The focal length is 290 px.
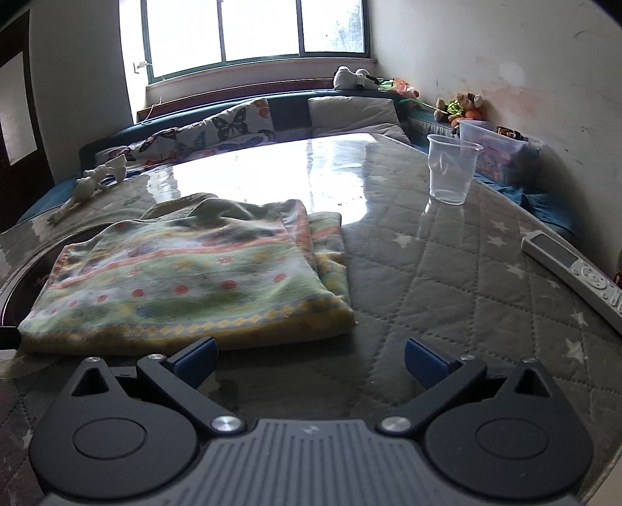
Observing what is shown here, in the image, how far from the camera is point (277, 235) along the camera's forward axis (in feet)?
0.763

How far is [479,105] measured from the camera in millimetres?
1286

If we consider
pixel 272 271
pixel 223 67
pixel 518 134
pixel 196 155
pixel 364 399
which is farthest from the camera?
pixel 223 67

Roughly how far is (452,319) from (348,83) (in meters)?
2.014

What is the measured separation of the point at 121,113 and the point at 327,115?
4.562 ft

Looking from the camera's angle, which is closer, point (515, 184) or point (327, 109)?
point (515, 184)

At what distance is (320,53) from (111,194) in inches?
100.17

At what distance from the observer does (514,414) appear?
4.9 centimetres

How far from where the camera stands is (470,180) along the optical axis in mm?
290

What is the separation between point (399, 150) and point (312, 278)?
1.408ft

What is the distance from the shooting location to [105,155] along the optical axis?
1.356 metres

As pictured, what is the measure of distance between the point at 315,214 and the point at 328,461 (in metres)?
0.240

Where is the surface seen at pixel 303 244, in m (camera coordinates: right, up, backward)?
(-0.006, 0.019, -0.221)

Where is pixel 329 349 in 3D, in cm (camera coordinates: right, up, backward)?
(1.1, -4.7, -16.6)

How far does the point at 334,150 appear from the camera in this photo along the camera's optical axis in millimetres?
503

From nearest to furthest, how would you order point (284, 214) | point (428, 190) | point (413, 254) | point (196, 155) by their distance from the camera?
point (413, 254)
point (284, 214)
point (428, 190)
point (196, 155)

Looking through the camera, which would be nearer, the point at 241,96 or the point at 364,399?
the point at 364,399

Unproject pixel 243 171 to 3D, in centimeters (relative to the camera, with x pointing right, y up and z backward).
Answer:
(-11.1, 15.9, -44.2)

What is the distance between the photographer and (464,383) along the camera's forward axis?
0.226ft

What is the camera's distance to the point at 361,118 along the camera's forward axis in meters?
1.646

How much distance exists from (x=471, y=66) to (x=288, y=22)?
1.680m

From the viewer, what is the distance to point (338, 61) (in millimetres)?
2121

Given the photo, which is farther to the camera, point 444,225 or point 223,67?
point 223,67
